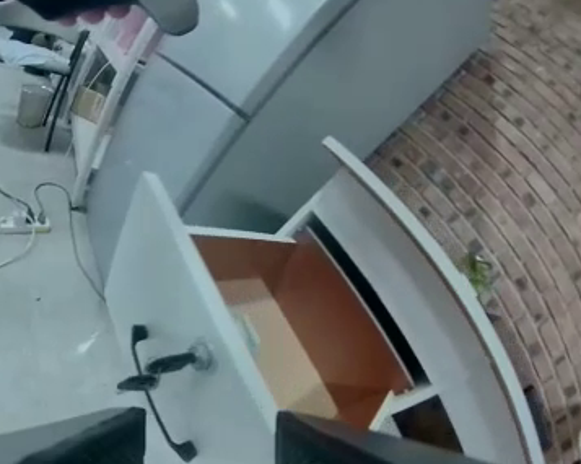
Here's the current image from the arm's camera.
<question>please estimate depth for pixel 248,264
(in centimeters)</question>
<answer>Pixel 248,264 lies at roughly 38 cm from the camera.</answer>
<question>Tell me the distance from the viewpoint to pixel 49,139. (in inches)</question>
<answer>The z-distance from the camera to pixel 49,139 is 36 in.</answer>
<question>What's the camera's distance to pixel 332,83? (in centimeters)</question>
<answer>The depth of pixel 332,83 is 54 cm.</answer>
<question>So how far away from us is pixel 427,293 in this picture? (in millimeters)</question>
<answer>Pixel 427,293 lies at roughly 309 mm from the camera.</answer>
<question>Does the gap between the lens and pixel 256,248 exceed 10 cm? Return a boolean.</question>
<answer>true</answer>
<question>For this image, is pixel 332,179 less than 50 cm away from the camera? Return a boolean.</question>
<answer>true</answer>
